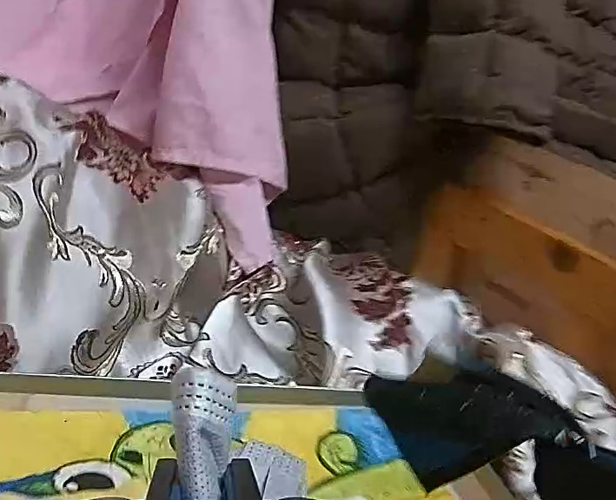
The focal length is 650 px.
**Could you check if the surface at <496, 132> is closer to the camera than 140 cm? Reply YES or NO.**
YES

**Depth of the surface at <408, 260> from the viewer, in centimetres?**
71.4 cm

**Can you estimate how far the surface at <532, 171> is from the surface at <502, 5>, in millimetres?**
169 mm

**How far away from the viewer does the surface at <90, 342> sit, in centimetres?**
44.3 cm

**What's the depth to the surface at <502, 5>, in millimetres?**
584 mm

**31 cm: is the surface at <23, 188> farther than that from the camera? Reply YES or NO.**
YES

